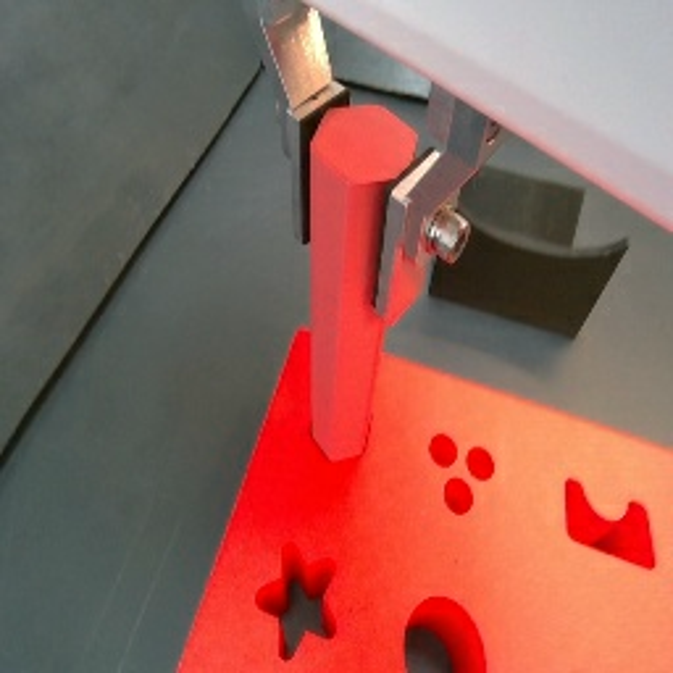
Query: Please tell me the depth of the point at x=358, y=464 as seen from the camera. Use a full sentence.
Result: The depth of the point at x=358, y=464 is 21.8cm.
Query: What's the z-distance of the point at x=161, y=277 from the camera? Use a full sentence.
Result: The distance between the lens and the point at x=161, y=277 is 34.7cm.
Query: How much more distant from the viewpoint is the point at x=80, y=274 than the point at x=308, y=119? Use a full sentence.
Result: Behind the point at x=308, y=119, at a greater camera distance, sits the point at x=80, y=274, by 18.8cm.
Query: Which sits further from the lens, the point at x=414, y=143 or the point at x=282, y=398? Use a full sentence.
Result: Of the two, the point at x=282, y=398 and the point at x=414, y=143, the farther is the point at x=282, y=398.
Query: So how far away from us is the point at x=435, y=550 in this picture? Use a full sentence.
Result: Measured from the camera, the point at x=435, y=550 is 19.8cm away.
